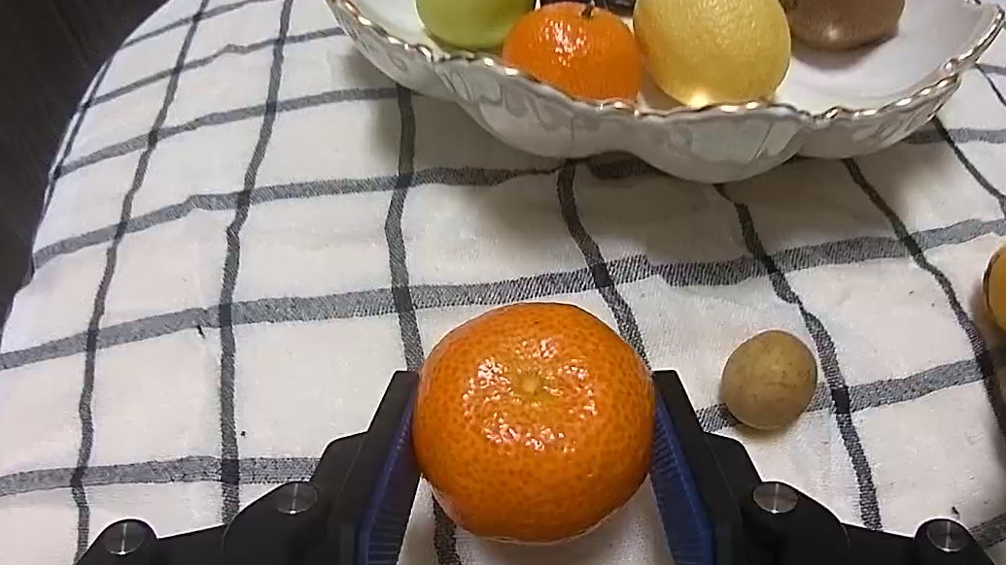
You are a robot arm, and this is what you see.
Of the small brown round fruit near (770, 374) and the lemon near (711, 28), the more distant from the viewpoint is the lemon.
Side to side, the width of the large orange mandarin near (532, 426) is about 0.04 m.
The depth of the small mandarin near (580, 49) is 0.18 m.
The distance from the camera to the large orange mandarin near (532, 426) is 0.09 m.
